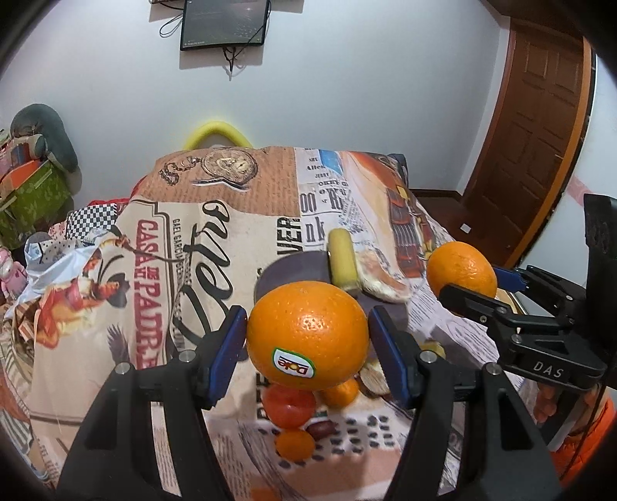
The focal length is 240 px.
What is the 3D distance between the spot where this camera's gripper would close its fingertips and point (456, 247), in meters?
0.12

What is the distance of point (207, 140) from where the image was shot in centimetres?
106.2

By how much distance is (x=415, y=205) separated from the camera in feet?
1.79

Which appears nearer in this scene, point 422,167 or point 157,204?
point 157,204

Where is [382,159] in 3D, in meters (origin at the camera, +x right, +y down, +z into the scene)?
(0.206, -0.249, 0.612)

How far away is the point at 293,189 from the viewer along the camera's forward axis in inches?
19.14

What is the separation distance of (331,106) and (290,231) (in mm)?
1090

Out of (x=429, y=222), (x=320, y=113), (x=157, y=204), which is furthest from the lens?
(x=320, y=113)

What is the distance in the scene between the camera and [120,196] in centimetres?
105.6

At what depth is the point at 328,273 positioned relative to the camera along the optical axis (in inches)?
13.02

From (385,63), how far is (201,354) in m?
1.55

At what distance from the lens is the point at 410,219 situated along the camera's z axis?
1.530ft

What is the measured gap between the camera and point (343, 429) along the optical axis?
181mm

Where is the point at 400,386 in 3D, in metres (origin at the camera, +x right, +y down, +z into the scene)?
(0.031, 0.047, 0.067)

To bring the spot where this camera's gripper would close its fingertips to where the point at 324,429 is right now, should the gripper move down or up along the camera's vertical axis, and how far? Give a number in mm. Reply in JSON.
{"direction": "down", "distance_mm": 132}

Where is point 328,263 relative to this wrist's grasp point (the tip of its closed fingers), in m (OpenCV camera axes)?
(0.028, -0.013, 0.210)

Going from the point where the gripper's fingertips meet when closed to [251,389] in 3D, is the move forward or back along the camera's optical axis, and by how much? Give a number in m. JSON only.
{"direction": "forward", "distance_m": 0.073}

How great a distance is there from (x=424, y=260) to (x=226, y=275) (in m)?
0.33

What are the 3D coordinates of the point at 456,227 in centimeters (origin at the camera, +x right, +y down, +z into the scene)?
(117.7, -16.8, 163.1)

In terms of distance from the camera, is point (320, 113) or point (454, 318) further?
point (320, 113)

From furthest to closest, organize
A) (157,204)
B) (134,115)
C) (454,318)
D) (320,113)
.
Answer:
(320,113) → (134,115) → (157,204) → (454,318)

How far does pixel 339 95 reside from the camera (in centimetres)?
112.6

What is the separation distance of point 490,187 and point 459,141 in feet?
1.63

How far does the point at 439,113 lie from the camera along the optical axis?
4.425ft

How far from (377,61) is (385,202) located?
1.15 metres

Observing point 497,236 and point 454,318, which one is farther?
point 497,236

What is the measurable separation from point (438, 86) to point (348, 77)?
0.73 metres
